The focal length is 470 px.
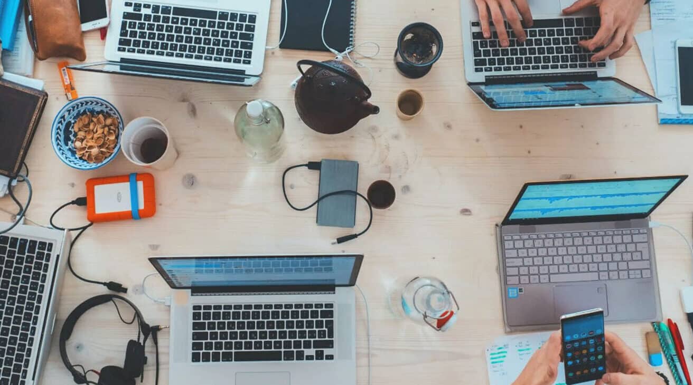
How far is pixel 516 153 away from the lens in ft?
3.51

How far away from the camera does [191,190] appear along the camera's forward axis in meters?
1.03

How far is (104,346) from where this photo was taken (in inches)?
38.5

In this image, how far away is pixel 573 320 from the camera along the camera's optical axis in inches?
34.4

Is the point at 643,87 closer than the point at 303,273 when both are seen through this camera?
No

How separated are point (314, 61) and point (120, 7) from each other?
540 mm

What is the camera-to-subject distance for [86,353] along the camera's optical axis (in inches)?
38.4

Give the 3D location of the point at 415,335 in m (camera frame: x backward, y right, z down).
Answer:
(-1.00, 0.15, 0.31)

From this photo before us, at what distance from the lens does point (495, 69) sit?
1.06m

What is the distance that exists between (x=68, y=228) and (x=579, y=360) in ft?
3.57

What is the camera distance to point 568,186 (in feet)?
2.96

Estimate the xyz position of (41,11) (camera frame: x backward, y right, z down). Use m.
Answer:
(-1.00, -0.65, -0.39)

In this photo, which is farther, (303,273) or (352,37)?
(352,37)

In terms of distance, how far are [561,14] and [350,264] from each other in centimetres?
75

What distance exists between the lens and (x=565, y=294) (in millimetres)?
1007

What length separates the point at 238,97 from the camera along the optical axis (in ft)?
3.50

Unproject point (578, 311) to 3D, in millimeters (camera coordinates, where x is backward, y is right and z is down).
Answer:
(-965, 480, 248)

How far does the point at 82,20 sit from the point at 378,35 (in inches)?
26.3

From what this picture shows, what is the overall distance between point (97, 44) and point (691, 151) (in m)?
1.39

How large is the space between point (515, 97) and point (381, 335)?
58 cm
